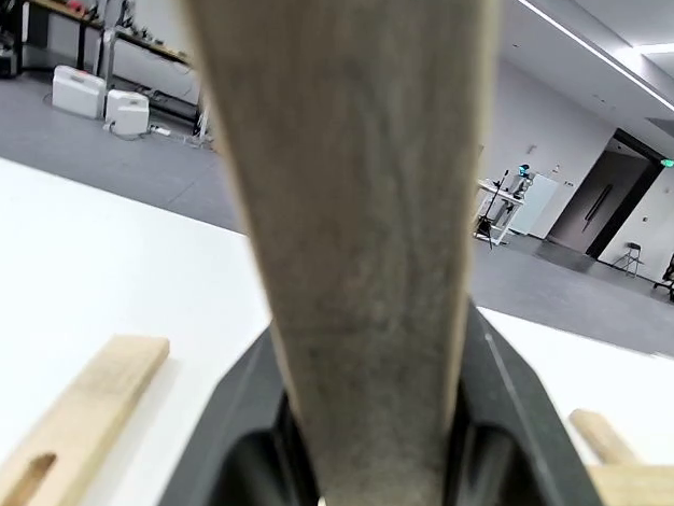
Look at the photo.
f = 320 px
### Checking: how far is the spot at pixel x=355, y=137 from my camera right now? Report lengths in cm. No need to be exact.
about 4 cm

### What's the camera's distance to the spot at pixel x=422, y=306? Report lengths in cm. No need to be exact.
about 5 cm

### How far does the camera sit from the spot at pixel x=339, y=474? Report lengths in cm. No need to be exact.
about 6 cm

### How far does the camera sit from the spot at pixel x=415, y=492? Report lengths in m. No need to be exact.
about 0.06 m

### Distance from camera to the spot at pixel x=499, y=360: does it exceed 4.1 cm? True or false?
true

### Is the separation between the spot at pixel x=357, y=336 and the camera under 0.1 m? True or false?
true

